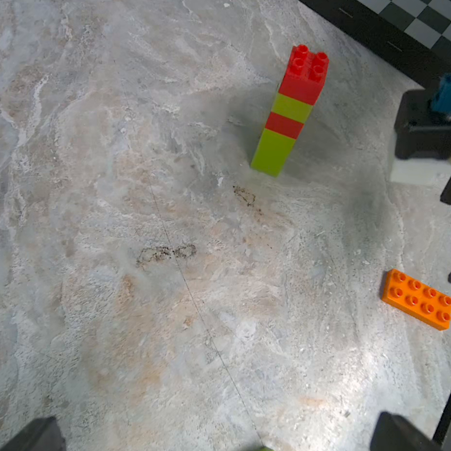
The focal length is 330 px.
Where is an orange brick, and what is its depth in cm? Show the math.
Location: (417, 298)
Edge pixels: (384, 282), (450, 316)
Apparent size = sqrt((450 - 384)^2 + (316 - 282)^2) = 74 px
Actual size: about 6.8 cm
Depth = focal length * actual size / apparent size = 330 * 6.8 / 74 = 30.3 cm
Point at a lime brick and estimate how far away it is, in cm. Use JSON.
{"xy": [275, 147], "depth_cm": 32.0}
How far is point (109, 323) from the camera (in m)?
0.278
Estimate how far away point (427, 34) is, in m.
0.429
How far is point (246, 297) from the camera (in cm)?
30.2
